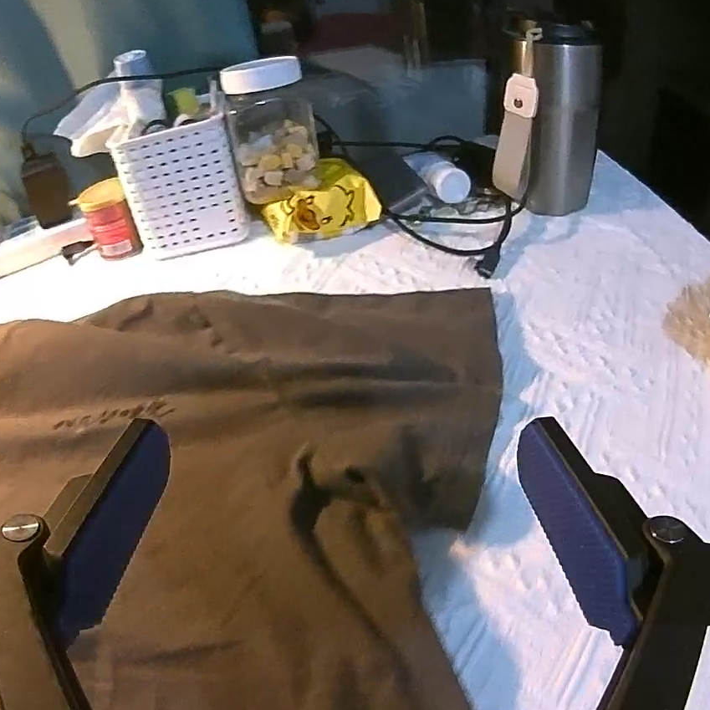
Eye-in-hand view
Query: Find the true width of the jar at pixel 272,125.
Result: Around 6.8 cm across.
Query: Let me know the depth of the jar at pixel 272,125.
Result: The depth is 39.1 cm.
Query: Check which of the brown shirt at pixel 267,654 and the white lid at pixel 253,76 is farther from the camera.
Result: The more distant is the white lid.
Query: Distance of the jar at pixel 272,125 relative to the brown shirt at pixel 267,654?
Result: That's roughly 35.3 cm.
